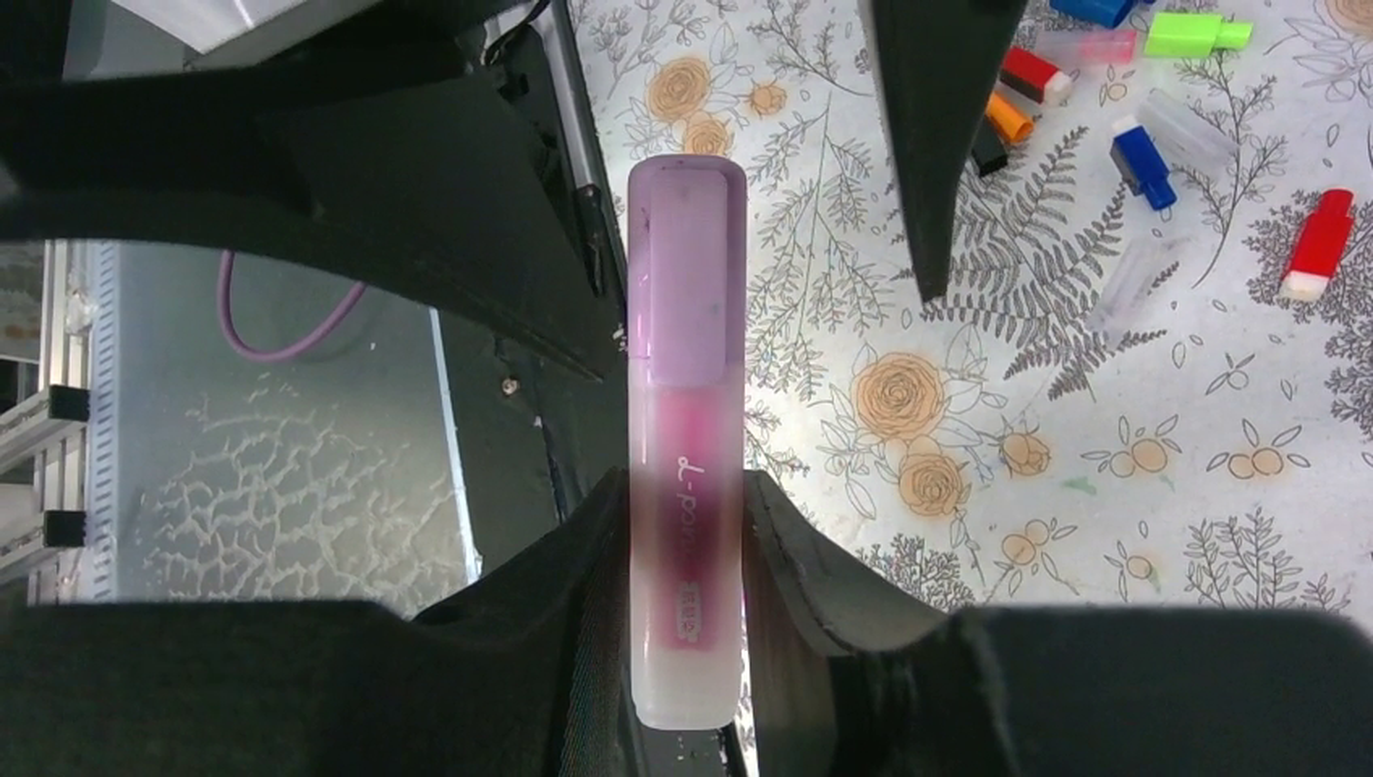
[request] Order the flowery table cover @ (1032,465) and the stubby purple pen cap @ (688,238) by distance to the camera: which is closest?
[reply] the stubby purple pen cap
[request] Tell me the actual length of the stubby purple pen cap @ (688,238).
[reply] 4.4 cm
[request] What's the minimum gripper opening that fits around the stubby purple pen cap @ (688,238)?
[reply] 2.2 cm
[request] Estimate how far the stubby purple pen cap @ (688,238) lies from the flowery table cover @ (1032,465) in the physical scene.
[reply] 21.4 cm
